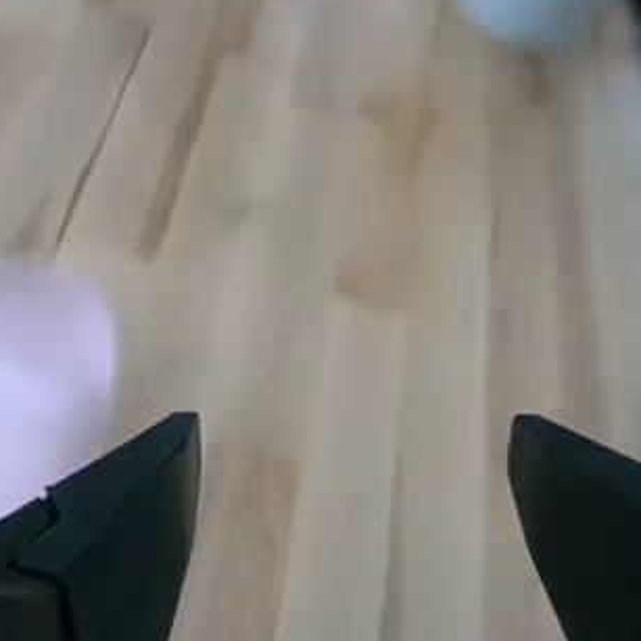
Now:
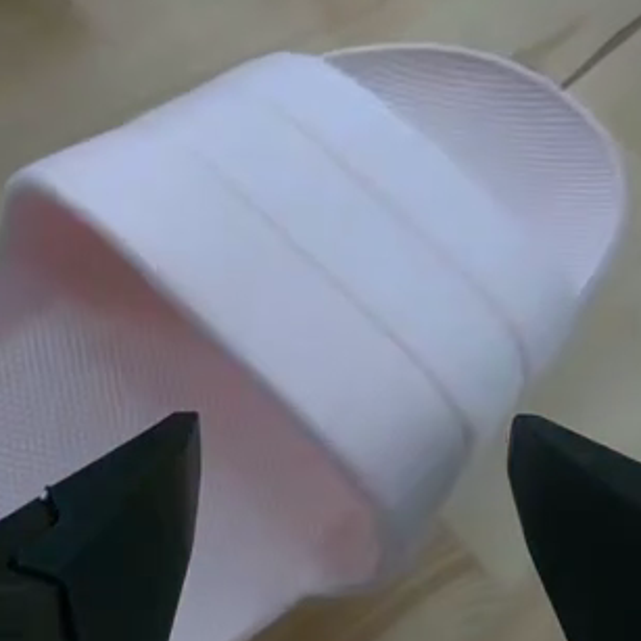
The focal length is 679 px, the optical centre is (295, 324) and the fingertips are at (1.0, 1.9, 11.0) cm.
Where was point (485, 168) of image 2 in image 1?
[24, 335]
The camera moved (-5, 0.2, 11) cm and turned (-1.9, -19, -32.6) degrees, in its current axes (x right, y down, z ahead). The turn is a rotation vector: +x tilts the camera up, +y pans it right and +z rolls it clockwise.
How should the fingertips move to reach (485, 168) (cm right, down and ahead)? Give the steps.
Match in image 1: (24, 335)
Lens distortion: small
Without the rotation = (24, 335) rotated by (1.9, 19, 32.6) degrees = (291, 235)
Shift in x = 291 - 485 = -194 px
Pixels from centre = 291 - 295 = -4 px
Depth = (focal length · move right - pixels from centre · move ahead) / shift = (679 · (-5) - (-4) · 11) / (-194) = (-3395 - (-44)) / (-194) = -3351 / (-194) = 17.3 cm
Right of the camera = (x - centre x) · depth / focal length = (485 - 295) · 17.3 / 679 = 4.8 cm
Down from the camera = (y - centre y) · depth / focal length = (168 - 324) · 17.3 / 679 = -4.0 cm
Offset = (right, down, depth) - fingertips = (4.8, -4.0, 17.3) - (1.0, 1.9, 11.0) = (3.8, -5.9, 6.3) cm
Between the fingers? no
